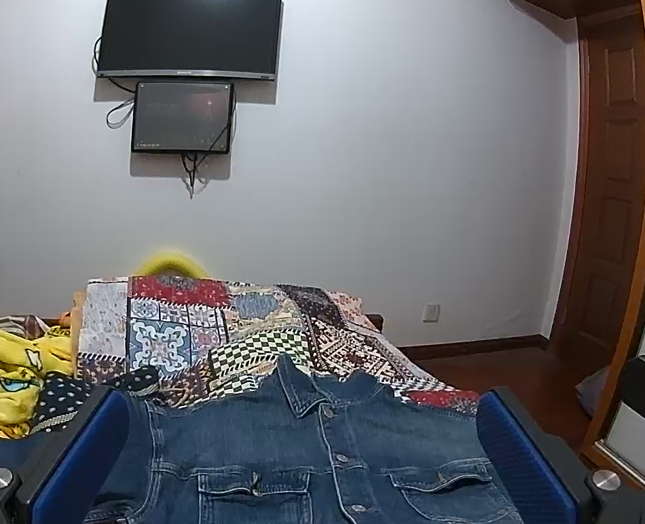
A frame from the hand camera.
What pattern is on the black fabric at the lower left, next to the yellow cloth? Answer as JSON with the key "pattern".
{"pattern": "white polka dots"}
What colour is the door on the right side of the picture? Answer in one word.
Brown
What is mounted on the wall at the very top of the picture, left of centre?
A flat-screen TV
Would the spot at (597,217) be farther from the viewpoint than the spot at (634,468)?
Yes
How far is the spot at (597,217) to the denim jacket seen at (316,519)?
~2.19 m
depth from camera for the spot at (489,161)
~1.96 m
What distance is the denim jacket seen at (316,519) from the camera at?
~0.36 m
